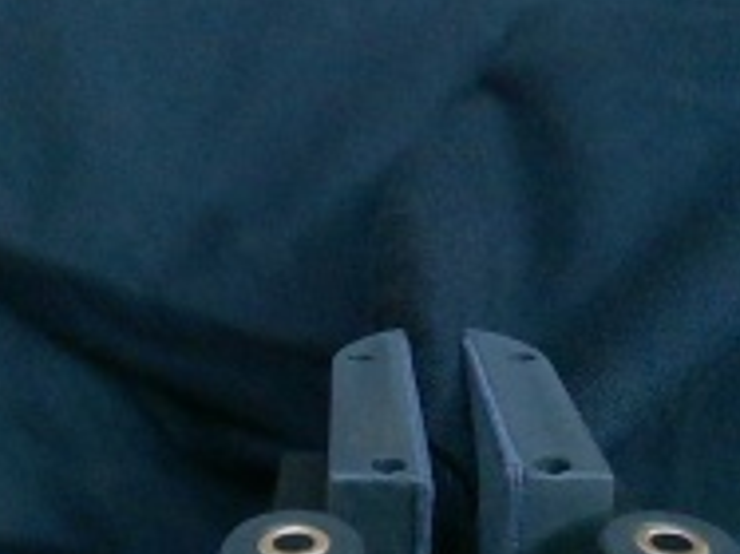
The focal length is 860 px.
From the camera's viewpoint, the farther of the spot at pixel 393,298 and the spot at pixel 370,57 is the spot at pixel 370,57.
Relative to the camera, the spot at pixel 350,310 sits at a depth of seventeen centimetres.
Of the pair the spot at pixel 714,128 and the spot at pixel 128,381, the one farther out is the spot at pixel 714,128.
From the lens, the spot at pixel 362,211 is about nineteen centimetres away.
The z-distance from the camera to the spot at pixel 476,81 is twenty-two centimetres.
